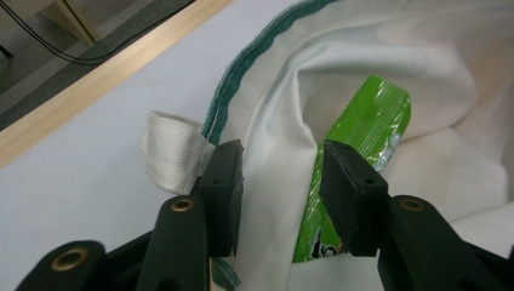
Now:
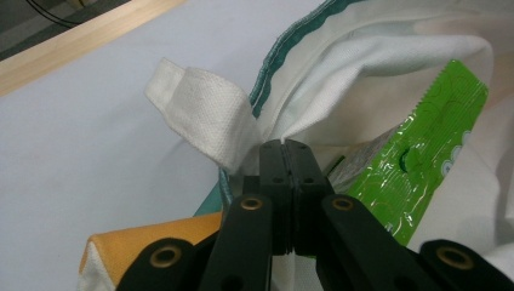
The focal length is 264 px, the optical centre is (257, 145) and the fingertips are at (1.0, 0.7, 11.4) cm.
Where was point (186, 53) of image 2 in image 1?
[184, 88]
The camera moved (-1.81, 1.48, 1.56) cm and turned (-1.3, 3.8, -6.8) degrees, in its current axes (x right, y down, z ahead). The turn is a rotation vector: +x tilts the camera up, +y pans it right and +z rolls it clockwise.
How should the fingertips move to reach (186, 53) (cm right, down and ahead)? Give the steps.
Same point in image 1: (184, 88)
Lens distortion: small
Without the rotation = (184, 88) rotated by (1.3, -3.8, 6.8) degrees = (172, 71)
Disparity in y = 71 - 53 = 18 px
Pixels from centre = 71 - 145 = -74 px
Depth = (focal length * move down - pixels from centre * move ahead) / disparity = (264 * 1.48 - (-74) * 1.56) / 18 = (390.72 - (-115.44)) / 18 = 506.16 / 18 = 28.1 cm
Right of the camera = (x - centre x) * depth / focal length = (186 - 257) * 28.1 / 264 = -7.6 cm
Down from the camera = (y - centre y) * depth / focal length = (53 - 145) * 28.1 / 264 = -9.8 cm
Offset = (right, down, depth) - fingertips = (-7.6, -9.8, 28.1) - (1.0, 0.7, 11.4) = (-8.6, -10.5, 16.7) cm
Between the fingers? no
